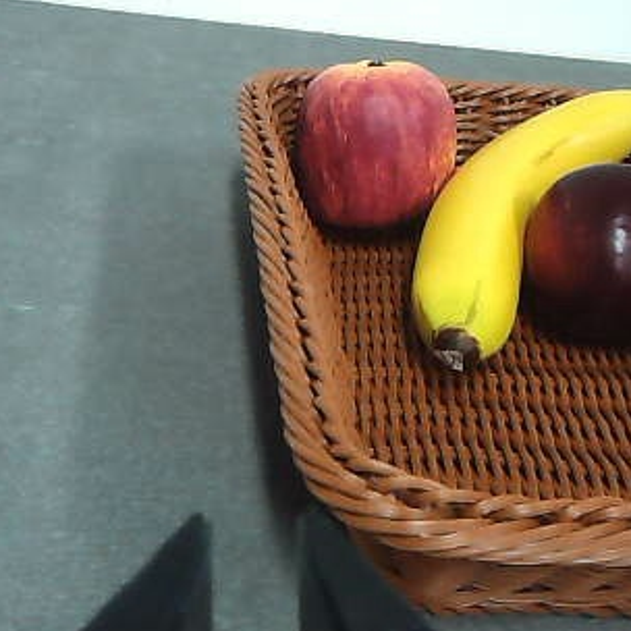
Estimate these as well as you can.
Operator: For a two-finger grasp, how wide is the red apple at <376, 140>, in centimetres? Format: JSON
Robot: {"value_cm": 6.6}
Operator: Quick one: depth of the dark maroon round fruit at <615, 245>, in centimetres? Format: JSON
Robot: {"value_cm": 33.4}
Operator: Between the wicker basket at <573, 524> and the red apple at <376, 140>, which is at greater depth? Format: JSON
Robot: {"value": "red apple"}
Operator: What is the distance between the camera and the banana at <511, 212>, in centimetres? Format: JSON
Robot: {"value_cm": 36.4}
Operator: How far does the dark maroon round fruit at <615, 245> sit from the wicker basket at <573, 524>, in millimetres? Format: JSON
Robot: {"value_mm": 155}
